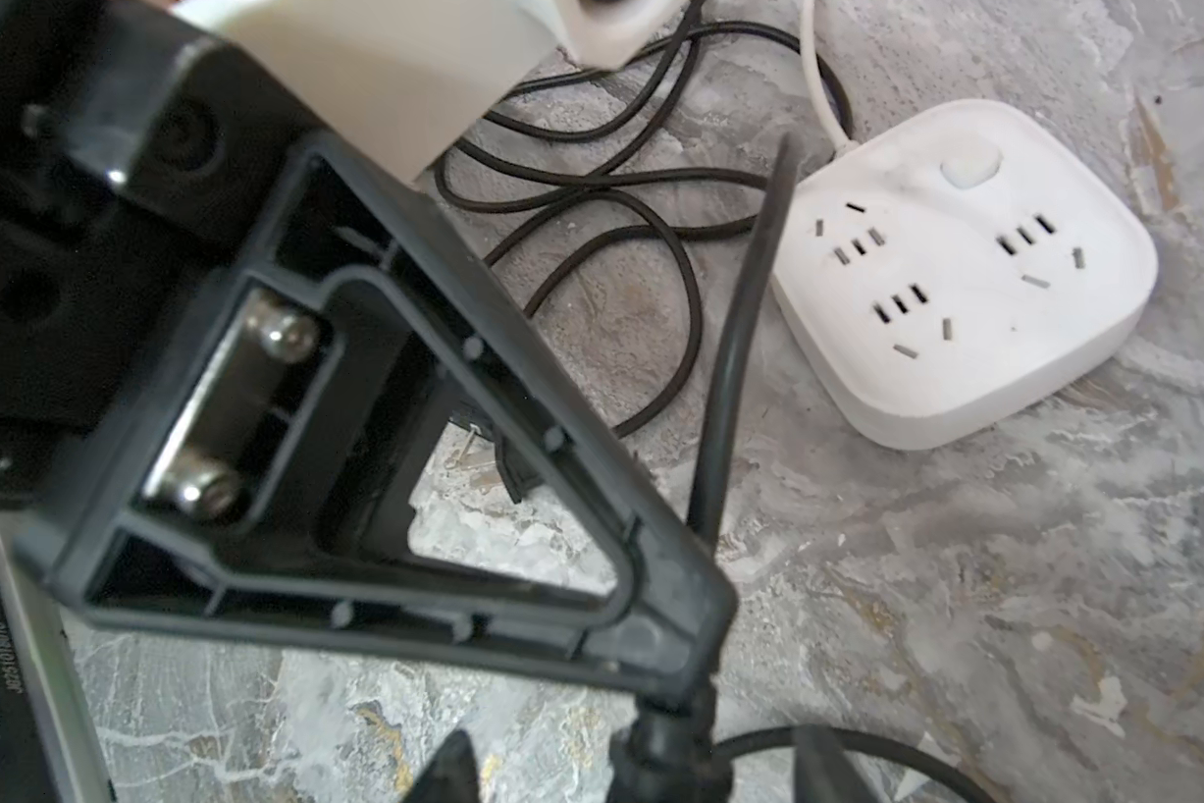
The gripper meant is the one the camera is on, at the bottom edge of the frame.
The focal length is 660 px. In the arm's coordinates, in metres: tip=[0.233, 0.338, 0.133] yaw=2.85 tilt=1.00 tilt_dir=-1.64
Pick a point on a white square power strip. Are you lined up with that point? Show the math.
White square power strip: at (965, 272)
Going straight down, the gripper lands at: (645, 768)
Gap right in the picture ≈ 0.076 m
Gap up in the picture ≈ 0.128 m
Picture right, in the arm's axes = (cos(yaw), sin(yaw)) = (cos(2.85), sin(2.85)) = (-0.958, 0.287)
Picture up, in the arm's axes = (-sin(yaw), cos(yaw)) = (-0.287, -0.958)
Move = gap right × picture right + gap up × picture up = 0.076 × (-0.958, 0.287) + 0.128 × (-0.287, -0.958) = (-0.110, -0.101) m
Target = tip + move = (0.233, 0.338) + (-0.110, -0.101) = (0.123, 0.237) m
Distance to move = √((-0.110)² + (-0.101)²) = 0.149 m
Lined up (within 0.02 m)? 0.149 ≥ 0.02, so no
